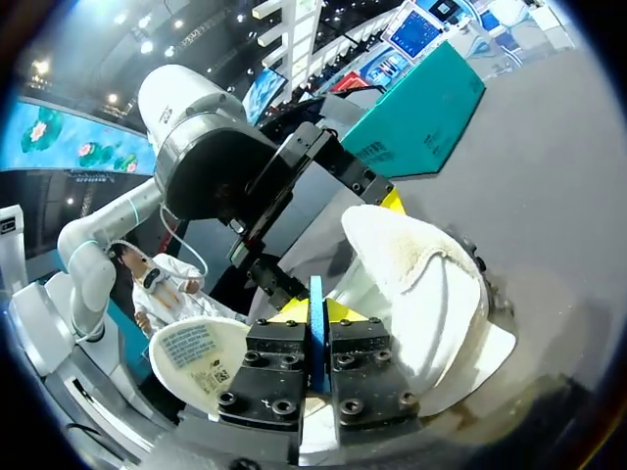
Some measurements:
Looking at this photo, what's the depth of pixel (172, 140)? 8.7 cm.
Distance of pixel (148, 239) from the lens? 351.2 cm.
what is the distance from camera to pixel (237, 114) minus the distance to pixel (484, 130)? -4.1 cm.
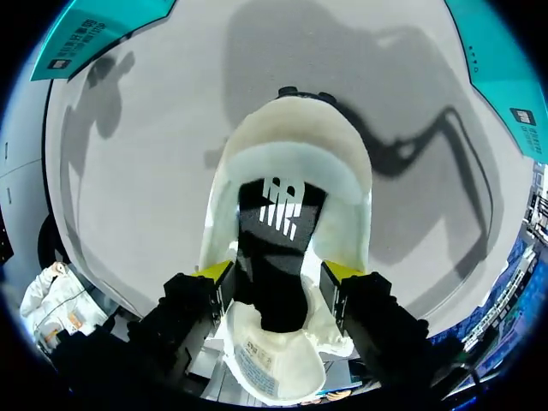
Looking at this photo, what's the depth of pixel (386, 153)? 14.7 cm.
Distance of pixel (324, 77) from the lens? 13.1 cm.
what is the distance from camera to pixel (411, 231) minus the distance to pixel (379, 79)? 4.5 cm.
